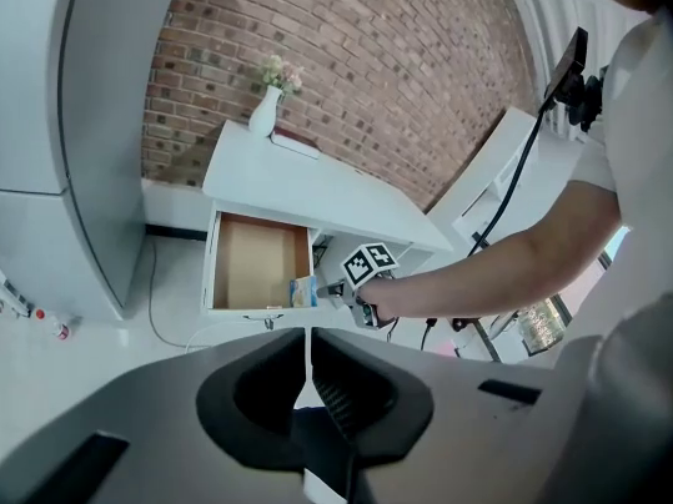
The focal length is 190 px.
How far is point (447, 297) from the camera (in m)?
0.229
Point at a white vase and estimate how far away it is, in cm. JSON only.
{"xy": [262, 120], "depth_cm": 72.1}
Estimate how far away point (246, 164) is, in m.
0.535
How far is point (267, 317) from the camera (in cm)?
49.3
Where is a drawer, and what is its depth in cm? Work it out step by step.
Pixel: (254, 256)
Edges: (204, 261), (313, 270)
Apparent span = √((313 - 204)² + (270 - 261)²) = 109 px
Physical span ≈ 32.4 cm
Distance = focal length × physical span / apparent span = 190 × 32.4 / 109 = 56.5 cm
